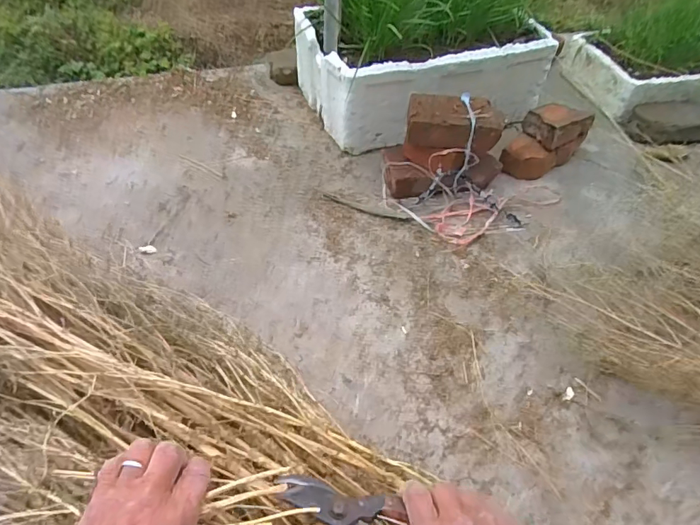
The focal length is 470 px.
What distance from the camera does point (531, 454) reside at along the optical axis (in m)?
0.597

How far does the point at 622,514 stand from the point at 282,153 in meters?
0.861

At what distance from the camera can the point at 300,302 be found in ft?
2.491

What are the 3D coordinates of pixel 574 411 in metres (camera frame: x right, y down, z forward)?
(0.306, 0.203, 0.642)

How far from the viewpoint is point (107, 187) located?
93.3 cm

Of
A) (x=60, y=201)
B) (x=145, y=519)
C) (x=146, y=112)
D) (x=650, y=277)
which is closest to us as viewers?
(x=145, y=519)

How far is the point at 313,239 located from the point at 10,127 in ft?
2.580

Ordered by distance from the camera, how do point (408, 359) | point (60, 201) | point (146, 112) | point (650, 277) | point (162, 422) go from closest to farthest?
point (162, 422) → point (408, 359) → point (650, 277) → point (60, 201) → point (146, 112)

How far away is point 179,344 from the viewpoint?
18.16 inches

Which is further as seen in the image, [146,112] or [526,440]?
[146,112]

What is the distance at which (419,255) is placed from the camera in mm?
838

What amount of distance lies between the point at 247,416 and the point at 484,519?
21.9 centimetres

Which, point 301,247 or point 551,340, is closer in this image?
point 551,340

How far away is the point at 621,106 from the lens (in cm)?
115.8

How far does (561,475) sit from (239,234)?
628mm

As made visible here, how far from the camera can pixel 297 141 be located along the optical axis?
107.4 cm

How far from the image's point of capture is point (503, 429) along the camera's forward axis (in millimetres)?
619

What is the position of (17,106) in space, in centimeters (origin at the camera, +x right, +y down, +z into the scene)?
(-79.1, -37.1, 110.7)

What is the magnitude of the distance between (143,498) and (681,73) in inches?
53.34

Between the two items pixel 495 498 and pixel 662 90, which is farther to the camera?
pixel 662 90

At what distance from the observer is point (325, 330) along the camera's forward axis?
72.5cm

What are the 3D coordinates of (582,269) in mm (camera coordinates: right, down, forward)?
(382, 11, 773)

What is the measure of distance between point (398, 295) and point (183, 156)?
0.578 meters
